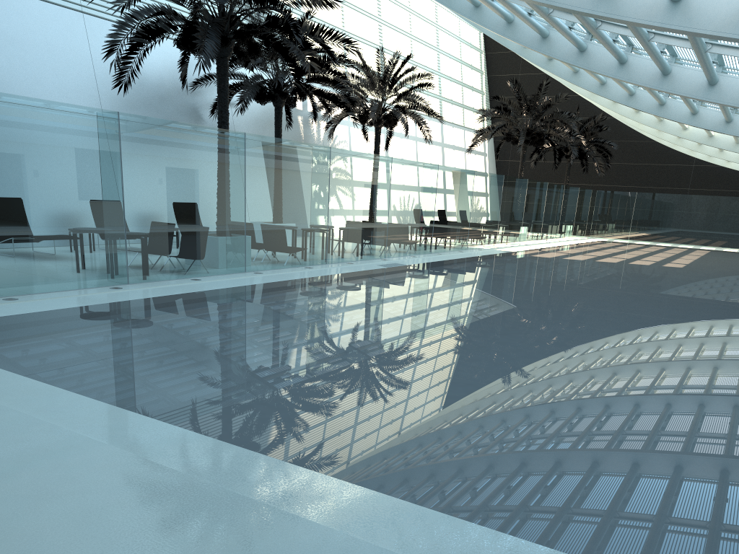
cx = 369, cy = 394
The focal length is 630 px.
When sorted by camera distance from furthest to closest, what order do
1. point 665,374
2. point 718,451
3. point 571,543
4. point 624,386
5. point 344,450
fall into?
point 665,374 → point 624,386 → point 718,451 → point 344,450 → point 571,543

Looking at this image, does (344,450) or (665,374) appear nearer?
(344,450)

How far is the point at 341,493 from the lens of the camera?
3.71 metres

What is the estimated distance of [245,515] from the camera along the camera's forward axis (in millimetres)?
3319

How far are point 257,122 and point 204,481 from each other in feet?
67.7

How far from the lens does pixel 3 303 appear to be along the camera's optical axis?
8385mm

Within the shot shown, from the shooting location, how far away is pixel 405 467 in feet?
13.6

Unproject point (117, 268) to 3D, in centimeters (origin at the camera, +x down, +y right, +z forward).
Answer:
(-204, -409, 1022)

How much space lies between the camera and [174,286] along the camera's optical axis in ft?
35.0

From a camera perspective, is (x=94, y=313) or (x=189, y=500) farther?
(x=94, y=313)

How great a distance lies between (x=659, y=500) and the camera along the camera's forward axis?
3873 mm

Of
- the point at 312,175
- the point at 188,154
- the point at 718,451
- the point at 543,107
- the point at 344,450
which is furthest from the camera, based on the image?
the point at 543,107

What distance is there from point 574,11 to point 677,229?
1172 inches

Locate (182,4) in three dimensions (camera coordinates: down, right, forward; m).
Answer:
(-7.74, -3.72, 12.50)

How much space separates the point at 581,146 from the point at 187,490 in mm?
34783

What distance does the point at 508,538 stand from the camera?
10.9 feet

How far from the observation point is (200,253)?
11.7 m

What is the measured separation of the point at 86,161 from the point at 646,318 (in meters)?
9.17

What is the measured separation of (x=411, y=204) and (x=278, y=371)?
43.2 ft

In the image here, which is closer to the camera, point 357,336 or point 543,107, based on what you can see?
point 357,336

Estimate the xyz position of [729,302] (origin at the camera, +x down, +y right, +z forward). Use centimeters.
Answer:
(-189, 743, 1299)

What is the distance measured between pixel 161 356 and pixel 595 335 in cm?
580

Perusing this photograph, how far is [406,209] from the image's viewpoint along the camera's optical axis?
17888mm
